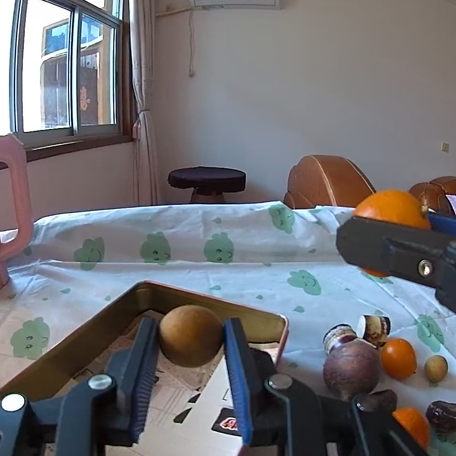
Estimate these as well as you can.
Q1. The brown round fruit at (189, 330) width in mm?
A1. 25 mm

